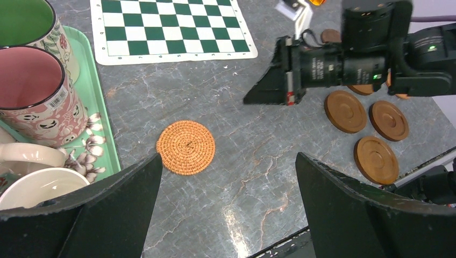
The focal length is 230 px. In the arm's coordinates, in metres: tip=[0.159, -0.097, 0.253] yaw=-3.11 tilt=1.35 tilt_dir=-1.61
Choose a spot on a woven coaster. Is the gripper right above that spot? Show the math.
Woven coaster: at (185, 143)
Going straight down, the gripper lands at: (186, 209)
Offset right in the picture ≈ -0.011 m
Offset up in the picture ≈ 0.106 m
Picture right, in the arm's axes = (cos(yaw), sin(yaw)) = (cos(-3.11), sin(-3.11)) = (-1.000, -0.032)
Picture up, in the arm's axes = (-sin(yaw), cos(yaw)) = (0.032, -1.000)
Move = offset right × picture right + offset up × picture up = -0.011 × (-1.000, -0.032) + 0.106 × (0.032, -1.000) = (0.014, -0.106) m
Target = tip + move = (0.159, -0.097) + (0.014, -0.106) = (0.173, -0.203) m
Distance to move = √(0.014² + (-0.106)²) = 0.107 m
Lined up (within 0.02 m)? 0.107 ≥ 0.02, so no
